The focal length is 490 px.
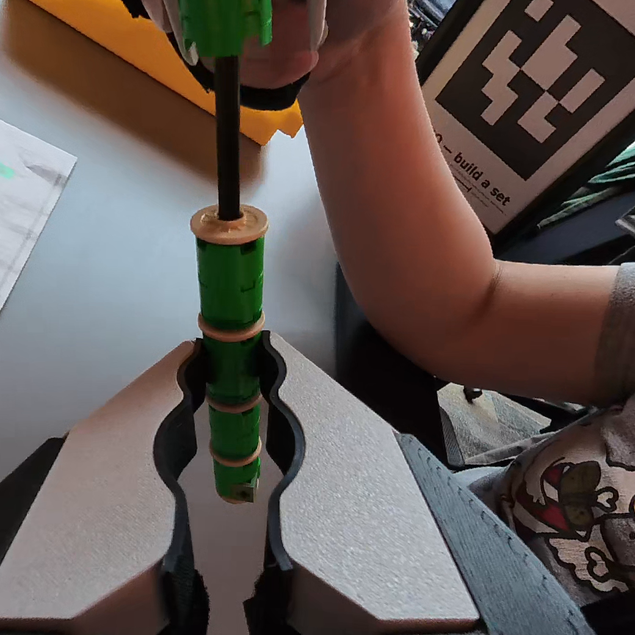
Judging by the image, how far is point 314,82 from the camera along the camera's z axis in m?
0.276

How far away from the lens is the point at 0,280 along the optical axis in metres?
0.244

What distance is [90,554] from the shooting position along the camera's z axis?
0.208ft

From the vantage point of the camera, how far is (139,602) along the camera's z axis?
2.37 inches

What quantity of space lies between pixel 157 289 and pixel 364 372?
0.165 meters

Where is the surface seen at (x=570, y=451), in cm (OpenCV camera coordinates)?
(17.0, 9.8, 36.5)

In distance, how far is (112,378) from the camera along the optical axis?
9.92 inches

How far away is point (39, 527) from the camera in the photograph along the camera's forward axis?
6.6 cm

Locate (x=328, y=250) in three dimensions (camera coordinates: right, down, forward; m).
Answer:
(0.005, -0.059, 0.503)

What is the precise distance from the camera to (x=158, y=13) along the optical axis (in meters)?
0.149

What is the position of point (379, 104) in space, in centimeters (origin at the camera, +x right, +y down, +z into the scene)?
(2.8, -10.6, 28.3)

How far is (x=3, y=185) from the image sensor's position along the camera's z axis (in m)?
0.288

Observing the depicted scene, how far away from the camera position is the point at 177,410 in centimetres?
9.7

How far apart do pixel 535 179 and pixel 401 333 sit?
0.382 m
